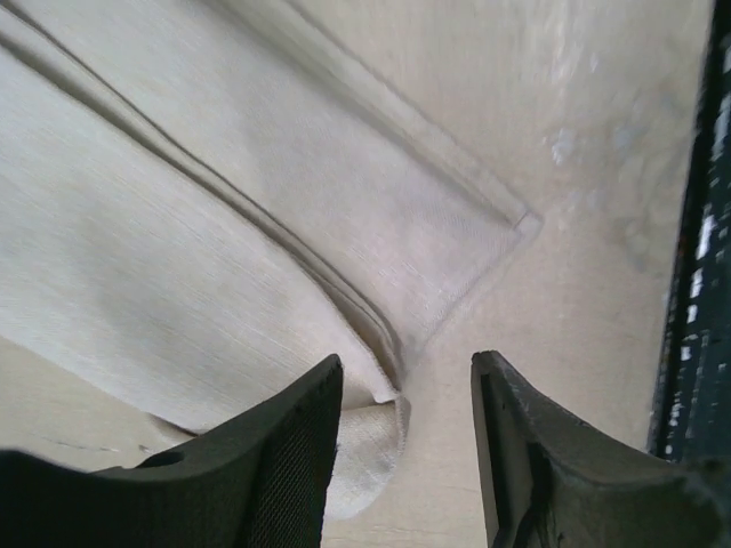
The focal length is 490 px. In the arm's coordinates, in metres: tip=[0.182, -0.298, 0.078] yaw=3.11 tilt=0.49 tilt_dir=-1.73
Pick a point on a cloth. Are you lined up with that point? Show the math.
Cloth: at (216, 231)
Going straight down, the gripper lands at: (411, 289)
Gap right in the picture: about -0.074 m
Gap up in the picture: about 0.027 m
Picture right, in the arm's axes = (cos(yaw), sin(yaw)) = (cos(3.11), sin(3.11)) = (-1.000, 0.032)
Picture up, in the arm's axes = (-sin(yaw), cos(yaw)) = (-0.032, -1.000)
Move = gap right * picture right + gap up * picture up = -0.074 * (-1.000, 0.032) + 0.027 * (-0.032, -1.000) = (0.073, -0.029) m
Target = tip + move = (0.182, -0.298) + (0.073, -0.029) = (0.255, -0.327) m
Distance to move = sqrt(0.073^2 + (-0.029)^2) = 0.079 m
Lined up (within 0.02 m)? 0.079 >= 0.02, so no
